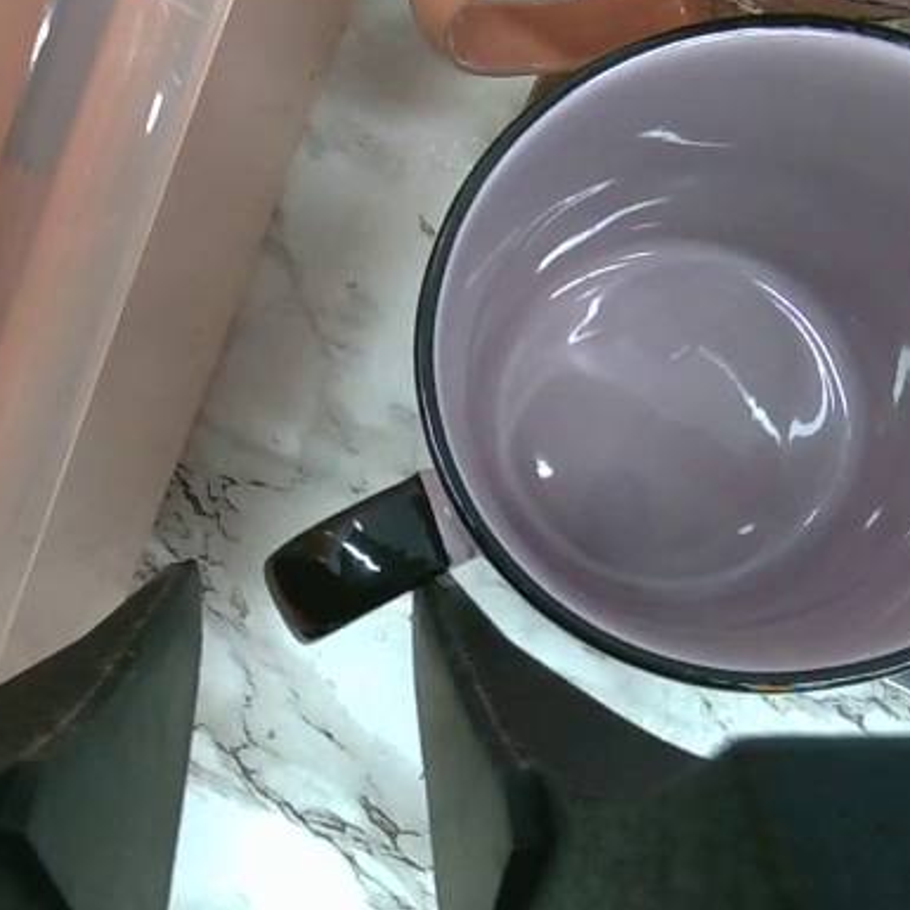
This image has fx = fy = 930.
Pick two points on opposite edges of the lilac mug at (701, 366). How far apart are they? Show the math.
Actual size: about 8.6 cm
Edge pixels: (666, 672), (742, 19)
Apparent size = sqrt((742 - 666)^2 + (672 - 19)^2) = 657 px
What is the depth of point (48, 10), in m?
0.11
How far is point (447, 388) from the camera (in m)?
0.13
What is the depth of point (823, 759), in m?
0.04
